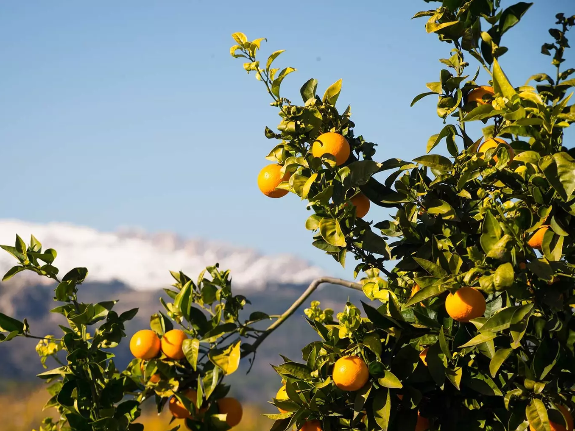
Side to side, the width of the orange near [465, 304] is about 7.2 cm.
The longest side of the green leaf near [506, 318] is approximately 10.5 cm.
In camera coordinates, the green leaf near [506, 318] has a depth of 128.8 cm.
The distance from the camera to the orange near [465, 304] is 134.1 cm.
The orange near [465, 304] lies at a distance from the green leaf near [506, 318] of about 7.8 cm.
